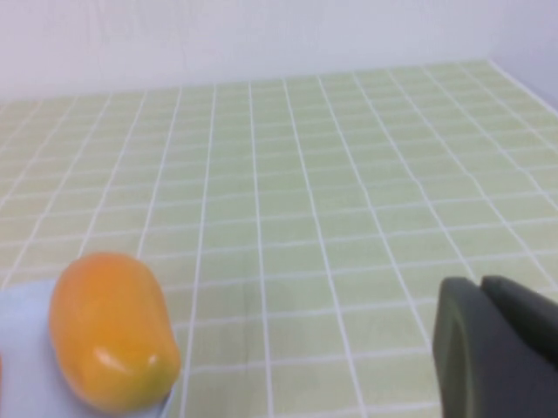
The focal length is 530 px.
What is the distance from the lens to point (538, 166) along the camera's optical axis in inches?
19.27

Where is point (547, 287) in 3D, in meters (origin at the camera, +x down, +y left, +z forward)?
(0.045, -0.180, 0.357)

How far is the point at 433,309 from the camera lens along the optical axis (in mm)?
346

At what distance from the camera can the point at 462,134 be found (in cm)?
55.4

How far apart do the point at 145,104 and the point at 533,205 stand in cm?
46.3

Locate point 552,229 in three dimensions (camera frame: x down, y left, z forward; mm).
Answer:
(7, -211, 410)

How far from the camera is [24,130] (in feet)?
2.05

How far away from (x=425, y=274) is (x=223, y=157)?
0.25 m

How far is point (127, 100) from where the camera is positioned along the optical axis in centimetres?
68.6

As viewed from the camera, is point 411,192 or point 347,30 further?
point 347,30

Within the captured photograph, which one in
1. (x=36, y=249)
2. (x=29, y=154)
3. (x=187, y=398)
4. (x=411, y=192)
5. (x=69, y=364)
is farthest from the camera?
(x=29, y=154)

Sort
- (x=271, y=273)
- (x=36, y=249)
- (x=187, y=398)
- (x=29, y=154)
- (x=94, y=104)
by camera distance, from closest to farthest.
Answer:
(x=187, y=398)
(x=271, y=273)
(x=36, y=249)
(x=29, y=154)
(x=94, y=104)

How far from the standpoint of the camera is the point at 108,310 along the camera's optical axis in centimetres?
27.7

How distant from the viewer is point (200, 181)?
0.50 meters

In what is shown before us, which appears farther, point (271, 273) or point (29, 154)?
point (29, 154)

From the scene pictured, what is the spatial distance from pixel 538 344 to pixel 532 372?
0.045 ft

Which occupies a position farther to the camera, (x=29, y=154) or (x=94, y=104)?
(x=94, y=104)

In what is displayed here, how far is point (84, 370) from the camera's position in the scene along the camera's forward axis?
25.9 centimetres

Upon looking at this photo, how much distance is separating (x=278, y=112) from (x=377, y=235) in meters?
0.27

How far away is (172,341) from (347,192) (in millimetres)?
245

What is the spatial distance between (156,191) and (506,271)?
0.995 feet

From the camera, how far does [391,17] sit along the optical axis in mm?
681

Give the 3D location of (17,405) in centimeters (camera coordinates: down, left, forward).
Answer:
(10.5, 14.7, 30.0)
